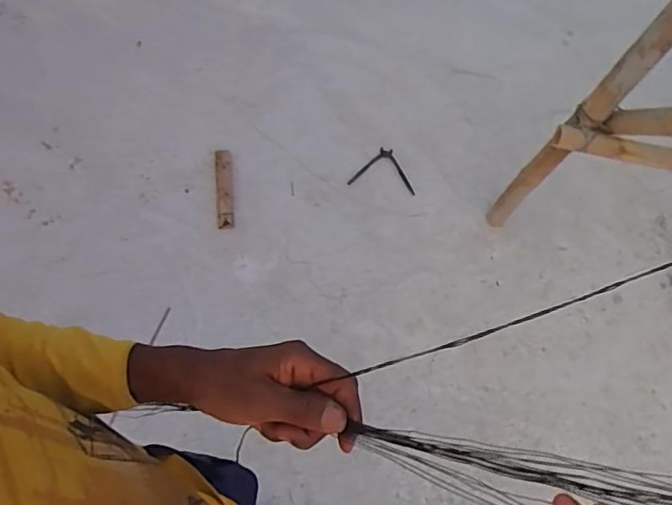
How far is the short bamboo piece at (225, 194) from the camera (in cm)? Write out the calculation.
Endpoints: (222, 149), (225, 228)
True size ≈ 26.1 cm
Size in pixels = √((225 - 222)² + (228 - 149)²) = 79 px
Focal length ≈ 540 px
Distance = focal length × true size / size in pixels = 540 × 26.1 / 79 = 178.4 cm
